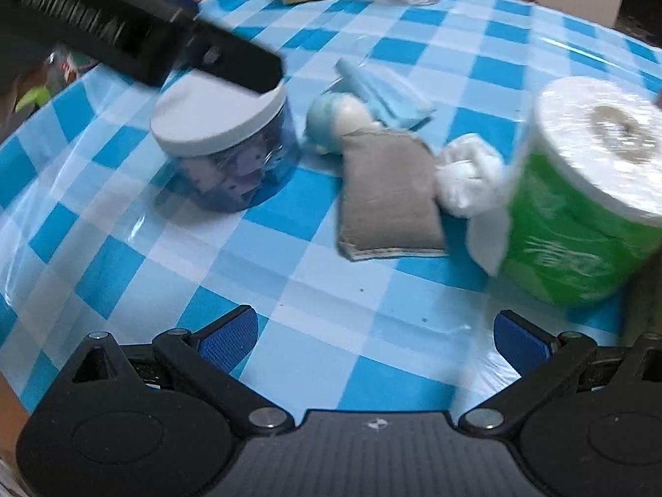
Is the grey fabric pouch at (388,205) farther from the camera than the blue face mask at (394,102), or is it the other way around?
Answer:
The blue face mask is deeper.
